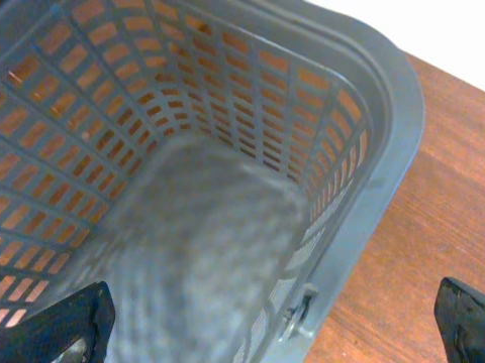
Taken left-right from the claw, the grey basket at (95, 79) is located 18.0 centimetres left.
The grey basket has a depth from the camera of 32.2 centimetres.
In the gripper's frame, the grey basket sits relative to its pointing line, up or down, at 2.2 centimetres up.
